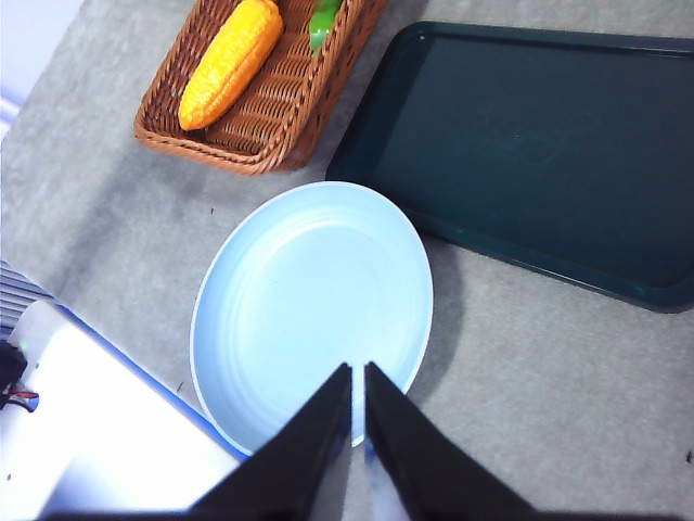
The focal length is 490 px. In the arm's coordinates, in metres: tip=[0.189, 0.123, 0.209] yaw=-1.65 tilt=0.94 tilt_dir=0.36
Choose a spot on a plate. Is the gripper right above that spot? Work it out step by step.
Plate: at (316, 305)
Going straight down, the gripper lands at: (525, 442)
Offset right in the picture: about -0.136 m
Offset up in the picture: about 0.100 m
Picture right, in the arm's axes = (cos(yaw), sin(yaw)) = (cos(-1.65), sin(-1.65)) = (-0.079, -0.997)
Picture up, in the arm's axes = (-sin(yaw), cos(yaw)) = (0.997, -0.079)
Move = offset right * picture right + offset up * picture up = -0.136 * (-0.079, -0.997) + 0.100 * (0.997, -0.079) = (0.110, 0.128) m
Target = tip + move = (0.189, 0.123) + (0.110, 0.128) = (0.299, 0.251) m
Length of the move = sqrt(0.110^2 + 0.128^2) = 0.169 m
Lined up (within 0.02 m)? 0.169 >= 0.02, so no
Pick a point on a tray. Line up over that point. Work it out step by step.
Tray: at (542, 152)
Going straight down, the gripper lands at: (525, 442)
Offset right in the picture: about 0.038 m
Offset up in the picture: about 0.171 m
Picture right, in the arm's axes = (cos(yaw), sin(yaw)) = (cos(-1.65), sin(-1.65)) = (-0.079, -0.997)
Picture up, in the arm's axes = (-sin(yaw), cos(yaw)) = (0.997, -0.079)
Move = offset right * picture right + offset up * picture up = 0.038 * (-0.079, -0.997) + 0.171 * (0.997, -0.079) = (0.167, -0.051) m
Target = tip + move = (0.189, 0.123) + (0.167, -0.051) = (0.356, 0.072) m
Length of the move = sqrt(0.167^2 + (-0.051)^2) = 0.175 m
Lined up before moving (within 0.02 m)? 0.175 >= 0.02, so no
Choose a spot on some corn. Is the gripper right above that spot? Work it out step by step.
Corn: at (230, 61)
Going straight down, the gripper lands at: (525, 442)
Offset right in the picture: about -0.194 m
Offset up in the picture: about 0.318 m
Picture right, in the arm's axes = (cos(yaw), sin(yaw)) = (cos(-1.65), sin(-1.65)) = (-0.079, -0.997)
Picture up, in the arm's axes = (-sin(yaw), cos(yaw)) = (0.997, -0.079)
Move = offset right * picture right + offset up * picture up = -0.194 * (-0.079, -0.997) + 0.318 * (0.997, -0.079) = (0.332, 0.168) m
Target = tip + move = (0.189, 0.123) + (0.332, 0.168) = (0.521, 0.291) m
Length of the move = sqrt(0.332^2 + 0.168^2) = 0.372 m
Lined up (within 0.02 m)? 0.372 >= 0.02, so no
